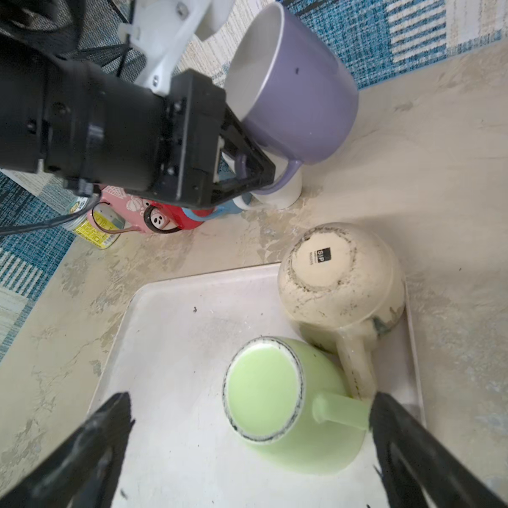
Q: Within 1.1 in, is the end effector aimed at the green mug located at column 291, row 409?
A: no
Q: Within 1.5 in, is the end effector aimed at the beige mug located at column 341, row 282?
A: no
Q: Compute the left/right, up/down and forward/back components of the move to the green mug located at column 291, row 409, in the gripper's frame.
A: 2.4 cm to the right, 5.8 cm down, 4.3 cm forward
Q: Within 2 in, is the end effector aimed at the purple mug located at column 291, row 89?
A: no
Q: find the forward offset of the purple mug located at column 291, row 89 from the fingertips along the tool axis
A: approximately 15.6 cm
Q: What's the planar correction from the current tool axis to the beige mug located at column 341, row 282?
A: 6.5 cm to the right, 2.0 cm down
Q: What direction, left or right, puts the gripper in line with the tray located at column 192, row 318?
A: left
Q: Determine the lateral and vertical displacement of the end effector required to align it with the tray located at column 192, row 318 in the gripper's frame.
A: 7.3 cm to the left, 15.6 cm down
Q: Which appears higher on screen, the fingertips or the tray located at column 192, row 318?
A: the tray located at column 192, row 318
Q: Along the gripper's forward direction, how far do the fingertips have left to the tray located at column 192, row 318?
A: approximately 23.7 cm
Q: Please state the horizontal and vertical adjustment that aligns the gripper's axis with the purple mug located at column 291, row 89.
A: 3.0 cm to the right, 9.2 cm up
